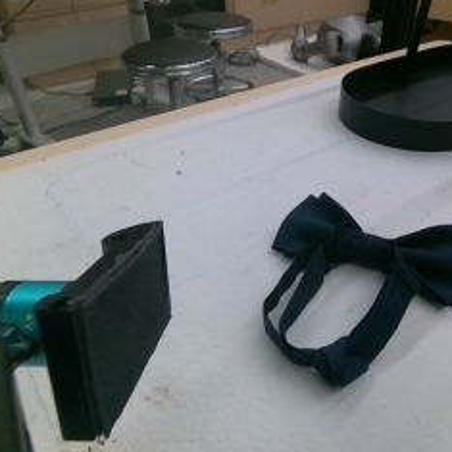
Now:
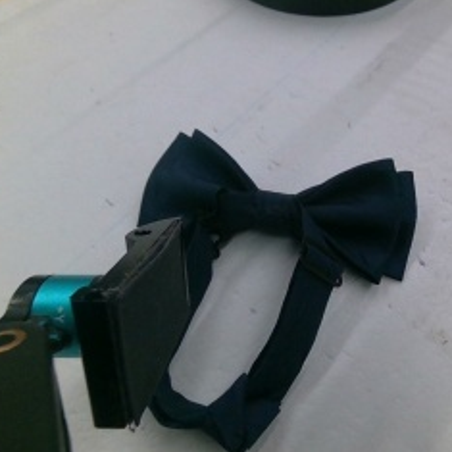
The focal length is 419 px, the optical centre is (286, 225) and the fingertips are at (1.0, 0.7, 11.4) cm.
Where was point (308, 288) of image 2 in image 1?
[395, 289]
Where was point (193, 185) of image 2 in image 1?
[317, 225]
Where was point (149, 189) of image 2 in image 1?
[284, 225]
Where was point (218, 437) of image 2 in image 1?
[325, 370]
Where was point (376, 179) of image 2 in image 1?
[448, 237]
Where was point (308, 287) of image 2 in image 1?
[396, 288]
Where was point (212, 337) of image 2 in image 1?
[318, 321]
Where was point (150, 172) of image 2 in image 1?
[286, 215]
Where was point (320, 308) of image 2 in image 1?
[402, 308]
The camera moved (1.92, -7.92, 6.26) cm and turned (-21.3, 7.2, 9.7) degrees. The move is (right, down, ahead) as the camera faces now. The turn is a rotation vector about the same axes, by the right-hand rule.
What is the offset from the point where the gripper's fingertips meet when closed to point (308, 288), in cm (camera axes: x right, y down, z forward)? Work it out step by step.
In image 1: (395, 289)
Lens distortion: small
With the camera's turn undone = (395, 289) rotated by (21.3, -7.2, -9.7) degrees = (337, 117)
Parallax in y = 117 - 288 = -171 px
Pixels from centre = 117 - 225 = -108 px
Depth = (focal length * move down - pixels from centre * move ahead) / parallax = (419 * (-7.92) - (-108) * 6.26) / (-171) = (-3318.48 - (-676.08)) / (-171) = -2642.4 / (-171) = 15.5 cm
Right of the camera = (x - centre x) * depth / focal length = (308 - 286) * 15.5 / 419 = 0.8 cm
Down from the camera = (y - centre y) * depth / focal length = (288 - 225) * 15.5 / 419 = 2.3 cm
From the fingertips = (right, down, depth) - fingertips = (0.8, 2.3, 15.5) - (1.0, 0.7, 11.4) = (-0.2, 1.6, 4.1) cm
Between the fingers? no
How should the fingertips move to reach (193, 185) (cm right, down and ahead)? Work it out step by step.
In image 1: (317, 225)
Lens distortion: small
With the camera's turn undone = (317, 225) rotated by (21.3, -7.2, -9.7) degrees = (250, 61)
Parallax in y = 61 - 185 = -124 px
Pixels from centre = 61 - 225 = -164 px
Depth = (focal length * move down - pixels from centre * move ahead) / parallax = (419 * (-7.92) - (-164) * 6.26) / (-124) = (-3318.48 - (-1026.64)) / (-124) = -2291.84 / (-124) = 18.5 cm
Right of the camera = (x - centre x) * depth / focal length = (193 - 286) * 18.5 / 419 = -4.1 cm
Down from the camera = (y - centre y) * depth / focal length = (185 - 225) * 18.5 / 419 = -1.8 cm
From the fingertips = (right, down, depth) - fingertips = (-4.1, -1.8, 18.5) - (1.0, 0.7, 11.4) = (-5.1, -2.5, 7.1) cm
Between the fingers? no
